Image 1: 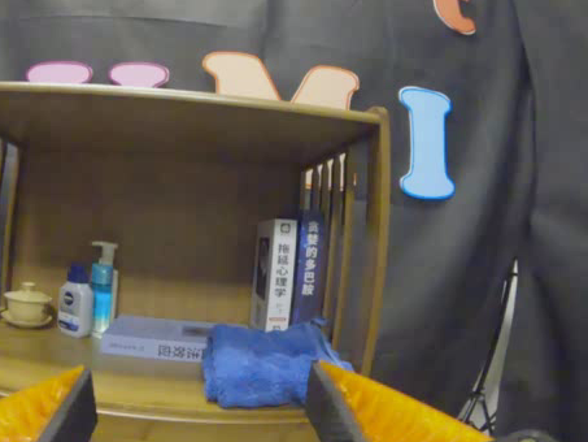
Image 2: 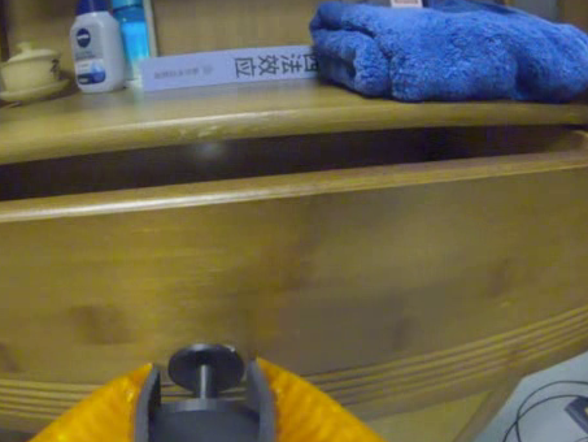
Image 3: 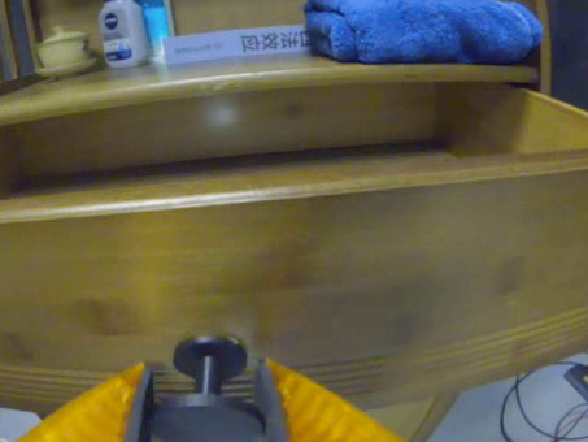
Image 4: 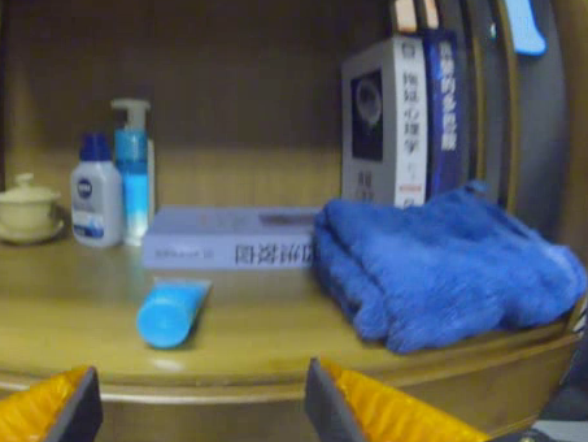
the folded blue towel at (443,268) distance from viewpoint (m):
0.237
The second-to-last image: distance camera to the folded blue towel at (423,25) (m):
0.253
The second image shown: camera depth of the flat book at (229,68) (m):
0.348
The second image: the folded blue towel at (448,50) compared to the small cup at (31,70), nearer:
folded blue towel
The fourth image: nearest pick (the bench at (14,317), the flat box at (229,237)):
bench
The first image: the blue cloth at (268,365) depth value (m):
0.441
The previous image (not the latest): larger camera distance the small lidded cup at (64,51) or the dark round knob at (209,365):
small lidded cup
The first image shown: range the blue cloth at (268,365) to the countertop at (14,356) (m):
0.340
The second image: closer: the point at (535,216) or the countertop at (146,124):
point at (535,216)
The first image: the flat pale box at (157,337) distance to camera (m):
0.579
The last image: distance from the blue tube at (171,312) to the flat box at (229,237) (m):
0.161
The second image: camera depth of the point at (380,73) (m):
0.207
